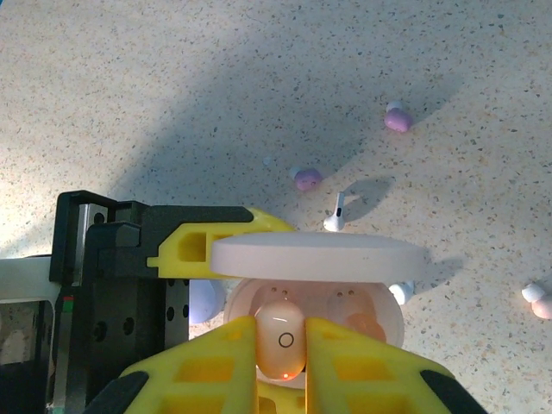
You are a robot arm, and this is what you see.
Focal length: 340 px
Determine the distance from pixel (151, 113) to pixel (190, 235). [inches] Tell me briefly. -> Estimated: 10.9 in.
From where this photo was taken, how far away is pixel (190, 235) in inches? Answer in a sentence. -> That's 4.7 in.
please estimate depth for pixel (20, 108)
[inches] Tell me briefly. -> Depth: 16.4 in.
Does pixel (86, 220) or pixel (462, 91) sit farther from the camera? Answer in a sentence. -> Pixel (462, 91) is the more distant one.
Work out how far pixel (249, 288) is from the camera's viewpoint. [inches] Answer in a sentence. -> The depth is 4.3 in.
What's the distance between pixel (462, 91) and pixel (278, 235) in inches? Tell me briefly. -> Looks like 9.5 in.
